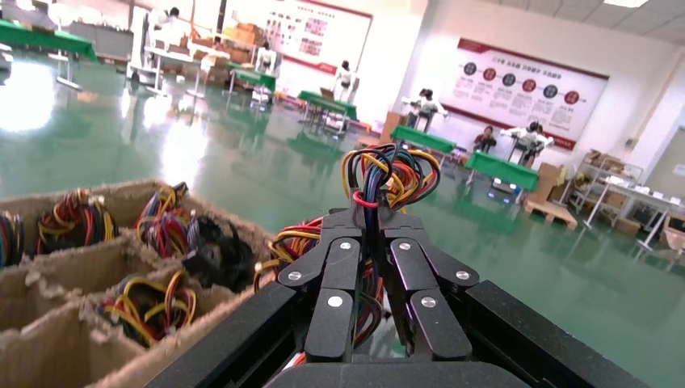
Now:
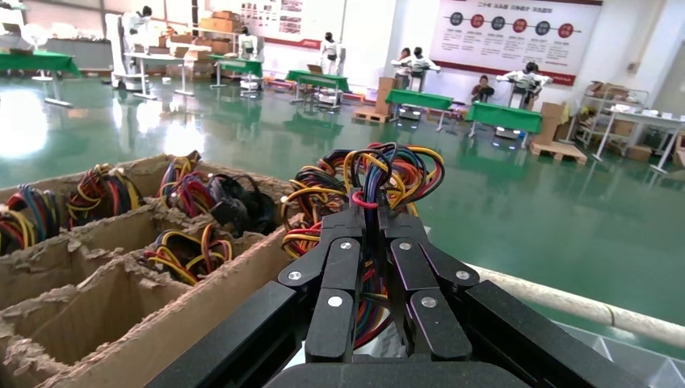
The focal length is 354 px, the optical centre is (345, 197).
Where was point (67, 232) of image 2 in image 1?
[28, 262]
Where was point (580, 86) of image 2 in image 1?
[579, 153]
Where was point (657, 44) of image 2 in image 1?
[655, 125]
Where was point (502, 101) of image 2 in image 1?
[502, 154]
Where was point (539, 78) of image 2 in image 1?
[541, 138]
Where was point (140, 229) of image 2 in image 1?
[108, 263]
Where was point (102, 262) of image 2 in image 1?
[57, 303]
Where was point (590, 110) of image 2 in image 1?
[586, 177]
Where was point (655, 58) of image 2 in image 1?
[652, 138]
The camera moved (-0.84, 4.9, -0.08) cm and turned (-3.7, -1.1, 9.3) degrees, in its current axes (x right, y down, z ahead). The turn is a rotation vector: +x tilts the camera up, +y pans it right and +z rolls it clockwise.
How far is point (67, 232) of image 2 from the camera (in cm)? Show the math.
Same point in image 1: (28, 262)
Lens distortion: small
With the camera's turn undone = (28, 262) rotated by (3.7, 1.1, -9.3) degrees = (57, 286)
Disparity in y = 286 − 232 = 54 px
Pixels from centre = 286 − 197 = 89 px
Depth = (focal length × move down − pixels from centre × move ahead) / disparity = (354 × 4.9 − 89 × (-0.08)) / 54 = (1734.6 − (-7.12)) / 54 = 1741.72 / 54 = 32.3 cm
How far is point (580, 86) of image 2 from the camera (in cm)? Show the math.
Same point in image 1: (579, 153)
Lens distortion: small
With the camera's turn undone = (579, 153) rotated by (3.7, 1.1, -9.3) degrees = (580, 90)
Disparity in y = 90 − 86 = 4 px, too small to triangulate
Depth ≈ 554.8 cm
